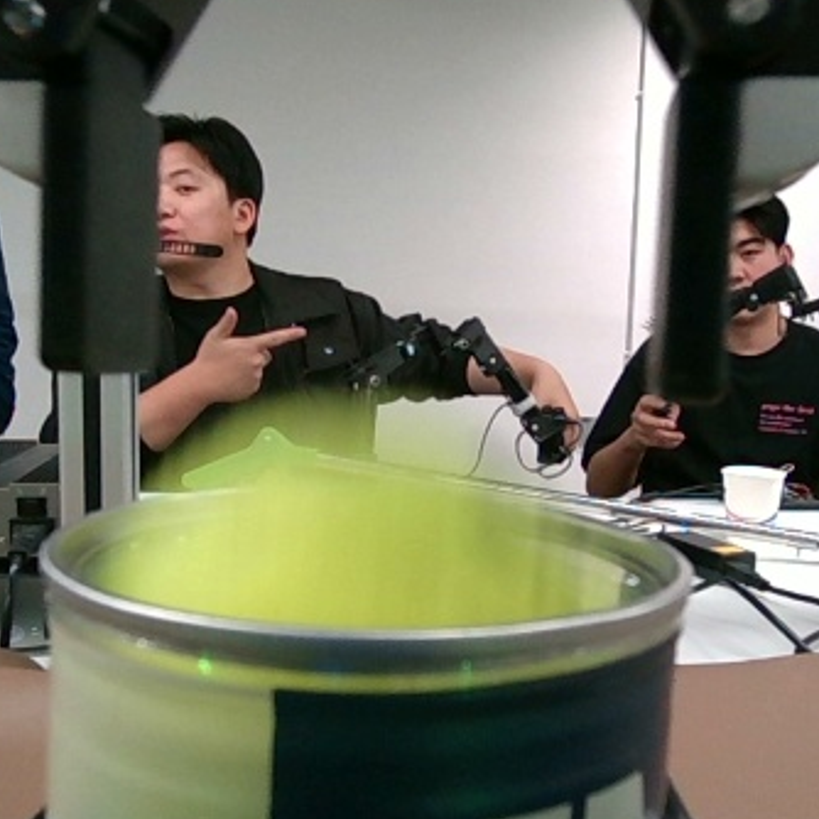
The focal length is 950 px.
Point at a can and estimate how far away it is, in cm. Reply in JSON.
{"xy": [339, 815], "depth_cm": 9.1}
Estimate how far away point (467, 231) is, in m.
3.660
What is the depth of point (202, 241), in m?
1.353
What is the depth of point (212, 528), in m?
0.154
